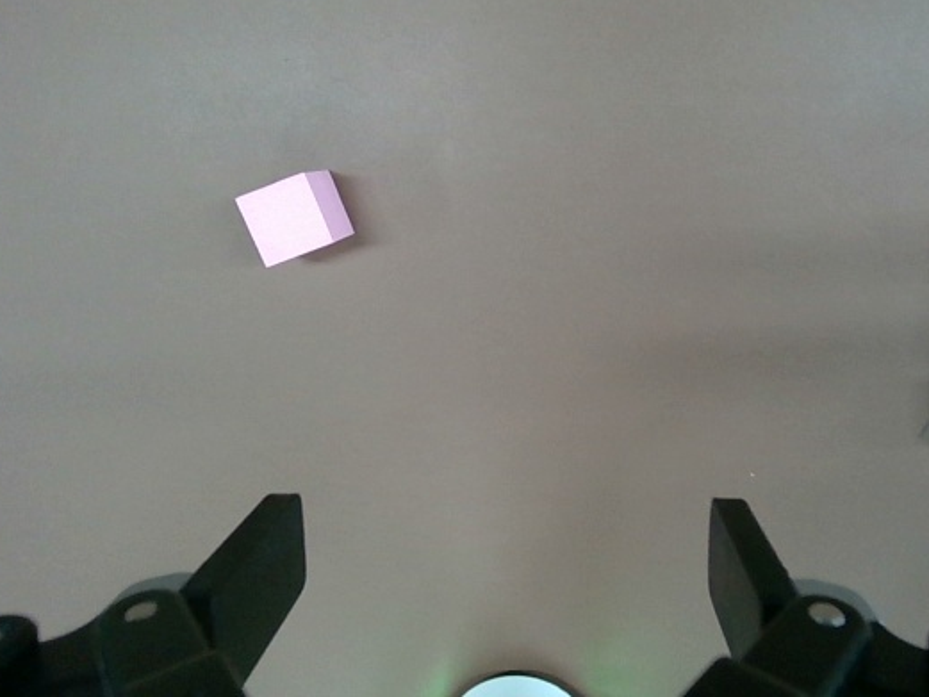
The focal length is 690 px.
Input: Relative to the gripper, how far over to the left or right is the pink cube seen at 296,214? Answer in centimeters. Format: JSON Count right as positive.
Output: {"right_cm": -19.0}
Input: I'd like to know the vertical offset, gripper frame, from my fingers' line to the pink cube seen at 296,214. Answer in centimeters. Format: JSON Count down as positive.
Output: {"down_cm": -7.7}
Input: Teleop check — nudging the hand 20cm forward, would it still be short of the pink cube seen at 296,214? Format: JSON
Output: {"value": true}
